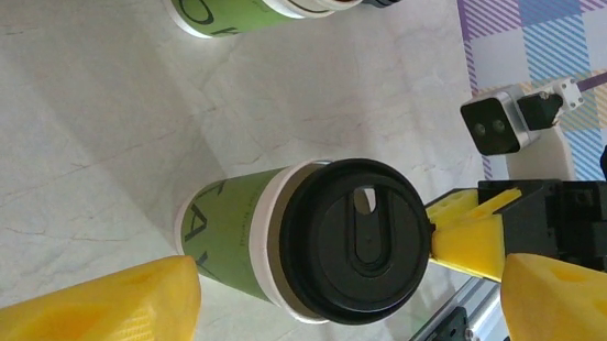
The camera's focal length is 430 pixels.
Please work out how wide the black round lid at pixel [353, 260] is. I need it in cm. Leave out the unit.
8.3
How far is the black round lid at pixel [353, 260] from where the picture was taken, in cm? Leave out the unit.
22.3
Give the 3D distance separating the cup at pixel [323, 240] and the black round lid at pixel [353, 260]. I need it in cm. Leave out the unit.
2.0
